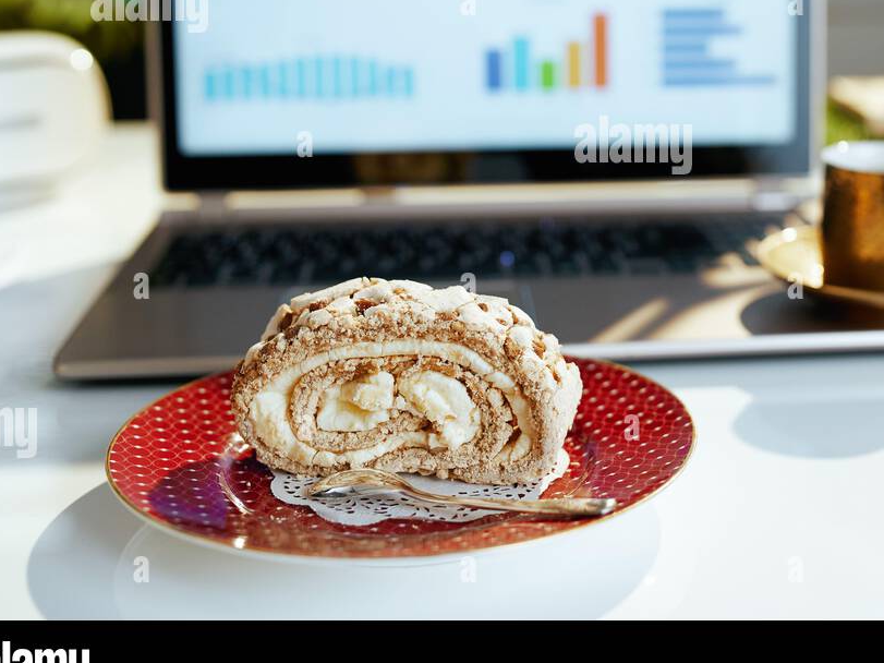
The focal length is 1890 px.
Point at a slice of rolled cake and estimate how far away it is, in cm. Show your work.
Location: (407, 386)
Edge pixels: (237, 374), (577, 395)
Apparent span = √((577 − 237)² + (395 − 374)²) = 341 px
True span ≈ 11.5 cm
Depth = focal length × true span ÷ apparent span = 1890 × 11.5 ÷ 341 = 63.7 cm
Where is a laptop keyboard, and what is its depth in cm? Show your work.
Location: (453, 251)
Edge pixels: (156, 264), (780, 221)
Apparent span = √((780 − 156)² + (264 − 221)²) = 625 px
True span ≈ 30.4 cm
Depth = focal length × true span ÷ apparent span = 1890 × 30.4 ÷ 625 = 91.9 cm
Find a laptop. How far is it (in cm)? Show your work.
Location: (481, 60)
Edge pixels: (155, 60), (821, 52)
Apparent span = √((821 − 155)² + (60 − 52)²) = 666 px
True span ≈ 35.2 cm
Depth = focal length × true span ÷ apparent span = 1890 × 35.2 ÷ 666 = 99.9 cm
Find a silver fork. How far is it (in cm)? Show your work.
Location: (482, 502)
Edge pixels: (303, 487), (609, 510)
Apparent span = √((609 − 303)² + (510 − 487)²) = 307 px
True span ≈ 10.2 cm
Depth = focal length × true span ÷ apparent span = 1890 × 10.2 ÷ 307 = 62.8 cm
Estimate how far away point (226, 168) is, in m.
0.991
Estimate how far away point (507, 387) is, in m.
0.634
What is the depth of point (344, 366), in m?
0.638
